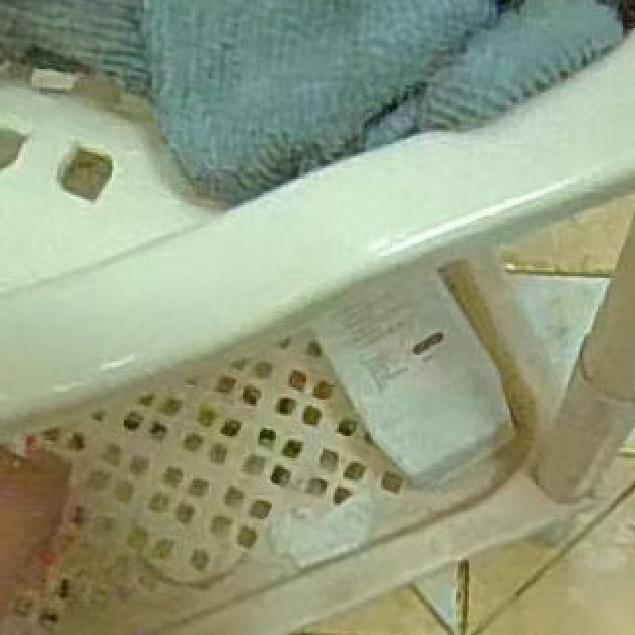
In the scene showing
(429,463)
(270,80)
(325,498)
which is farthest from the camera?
(325,498)

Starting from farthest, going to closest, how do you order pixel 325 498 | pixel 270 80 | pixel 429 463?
pixel 325 498, pixel 429 463, pixel 270 80

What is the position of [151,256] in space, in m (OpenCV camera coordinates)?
(-0.027, -0.010, 0.187)

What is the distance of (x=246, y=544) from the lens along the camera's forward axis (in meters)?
0.543

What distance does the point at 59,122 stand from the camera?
218 millimetres

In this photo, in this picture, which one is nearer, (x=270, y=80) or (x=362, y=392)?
(x=270, y=80)

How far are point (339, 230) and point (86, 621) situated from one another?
40.5 centimetres

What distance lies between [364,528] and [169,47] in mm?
384

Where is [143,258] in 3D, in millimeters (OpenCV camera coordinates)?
(-28, -10, 187)

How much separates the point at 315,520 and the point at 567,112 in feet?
1.280

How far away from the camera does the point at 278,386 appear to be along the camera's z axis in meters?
0.574

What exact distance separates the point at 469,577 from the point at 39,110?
17.69 inches

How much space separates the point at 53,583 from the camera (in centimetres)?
54.3

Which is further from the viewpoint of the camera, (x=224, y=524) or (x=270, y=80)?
(x=224, y=524)

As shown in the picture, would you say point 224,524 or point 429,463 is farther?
point 224,524

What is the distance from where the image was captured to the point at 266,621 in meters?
0.511

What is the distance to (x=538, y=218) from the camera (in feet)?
0.587

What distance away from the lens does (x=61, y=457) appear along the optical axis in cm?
56.3

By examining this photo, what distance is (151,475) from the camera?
56.1 centimetres

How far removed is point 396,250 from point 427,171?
0.045ft

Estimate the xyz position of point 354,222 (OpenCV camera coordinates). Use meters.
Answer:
(0.006, -0.015, 0.178)

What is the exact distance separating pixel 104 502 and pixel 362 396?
14.5 centimetres

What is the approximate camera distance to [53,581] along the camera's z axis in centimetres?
54.3
